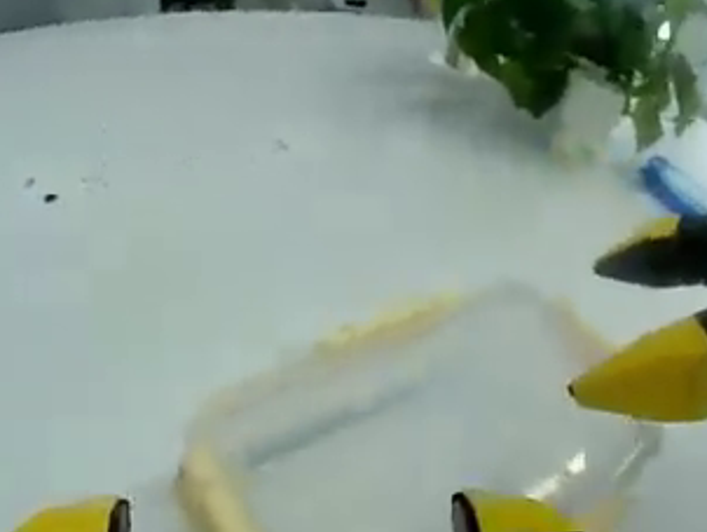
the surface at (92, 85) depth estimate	18.9in
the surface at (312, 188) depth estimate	15.3in
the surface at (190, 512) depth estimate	7.0in
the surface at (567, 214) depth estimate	18.2in
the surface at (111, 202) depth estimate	12.6in
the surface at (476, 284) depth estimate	13.4in
